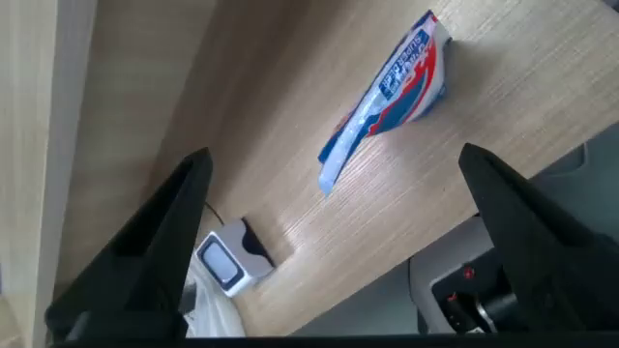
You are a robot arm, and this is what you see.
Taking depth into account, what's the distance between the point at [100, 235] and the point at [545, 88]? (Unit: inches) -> about 34 in
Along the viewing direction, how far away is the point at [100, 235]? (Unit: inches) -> about 29 in
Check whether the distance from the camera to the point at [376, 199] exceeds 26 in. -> no
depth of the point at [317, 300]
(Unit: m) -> about 0.48 m
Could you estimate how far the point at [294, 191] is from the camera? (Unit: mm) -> about 478 mm
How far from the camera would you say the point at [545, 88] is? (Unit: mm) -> about 291 mm
